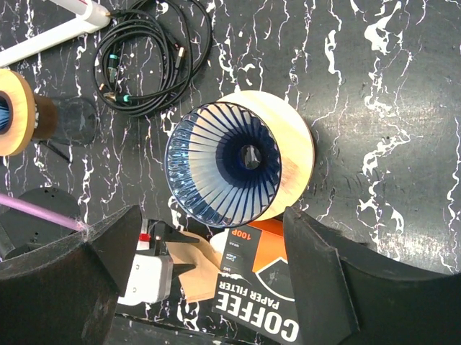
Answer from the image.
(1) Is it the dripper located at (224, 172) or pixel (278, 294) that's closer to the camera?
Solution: the dripper located at (224, 172)
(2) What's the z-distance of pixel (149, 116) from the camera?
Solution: 50.1 cm
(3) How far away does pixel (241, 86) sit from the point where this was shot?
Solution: 43.8 cm
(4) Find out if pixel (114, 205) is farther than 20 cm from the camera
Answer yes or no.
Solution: yes
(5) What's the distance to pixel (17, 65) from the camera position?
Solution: 61.9 cm
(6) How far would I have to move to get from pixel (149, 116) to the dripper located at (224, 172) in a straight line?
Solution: 25.6 cm
